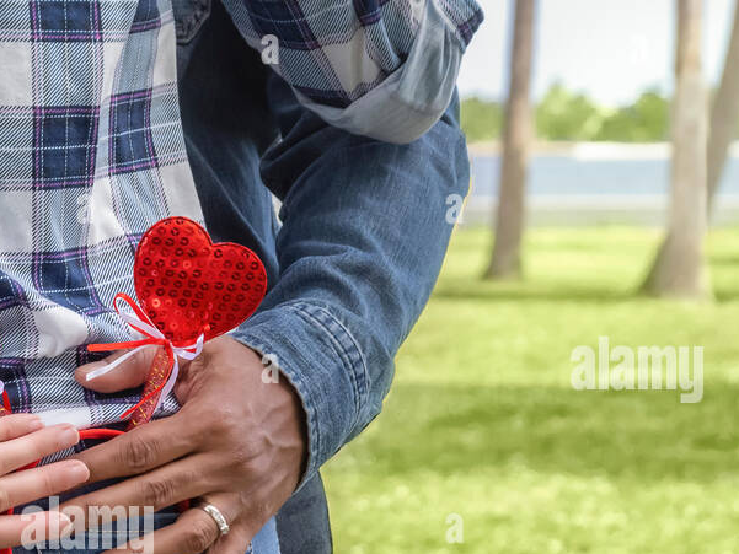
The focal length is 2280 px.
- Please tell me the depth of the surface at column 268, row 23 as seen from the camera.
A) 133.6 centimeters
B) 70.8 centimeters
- A
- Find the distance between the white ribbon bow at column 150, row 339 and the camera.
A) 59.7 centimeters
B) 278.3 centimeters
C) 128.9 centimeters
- C
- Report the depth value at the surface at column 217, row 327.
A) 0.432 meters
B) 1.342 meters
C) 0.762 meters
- B
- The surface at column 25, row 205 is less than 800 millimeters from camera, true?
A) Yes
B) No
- B
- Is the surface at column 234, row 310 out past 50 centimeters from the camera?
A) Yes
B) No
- A
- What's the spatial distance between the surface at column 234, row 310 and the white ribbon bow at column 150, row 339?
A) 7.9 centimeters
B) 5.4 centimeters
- A
